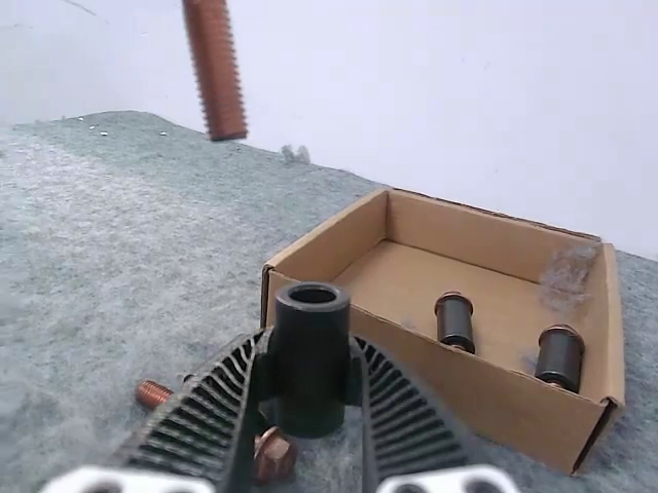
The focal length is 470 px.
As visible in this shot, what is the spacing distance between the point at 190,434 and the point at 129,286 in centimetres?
22.1

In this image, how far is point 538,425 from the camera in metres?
0.187

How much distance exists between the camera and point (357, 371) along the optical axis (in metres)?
0.115

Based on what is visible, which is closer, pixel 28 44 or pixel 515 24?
pixel 515 24

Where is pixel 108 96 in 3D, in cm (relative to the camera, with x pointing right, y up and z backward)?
(-32.6, 22.3, -70.4)

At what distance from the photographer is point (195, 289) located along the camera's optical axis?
28.9 cm

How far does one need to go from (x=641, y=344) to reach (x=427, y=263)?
0.136 m

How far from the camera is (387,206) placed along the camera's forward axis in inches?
13.85

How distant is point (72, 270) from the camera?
295 mm

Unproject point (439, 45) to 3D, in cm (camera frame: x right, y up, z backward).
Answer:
(10.5, 18.0, -42.4)

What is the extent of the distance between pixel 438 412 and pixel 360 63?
0.434 metres

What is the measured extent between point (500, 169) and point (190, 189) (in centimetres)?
28.9

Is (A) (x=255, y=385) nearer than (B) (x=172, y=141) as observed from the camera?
Yes

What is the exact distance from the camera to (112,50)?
661 millimetres

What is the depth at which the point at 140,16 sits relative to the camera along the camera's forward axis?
61.0cm

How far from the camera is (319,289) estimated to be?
0.124 metres

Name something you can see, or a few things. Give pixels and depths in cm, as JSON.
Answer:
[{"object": "box", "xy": [483, 394], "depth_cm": 19.3}, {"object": "black sleeve", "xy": [309, 353], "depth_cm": 11.2}]

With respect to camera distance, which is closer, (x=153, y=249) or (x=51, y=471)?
(x=51, y=471)
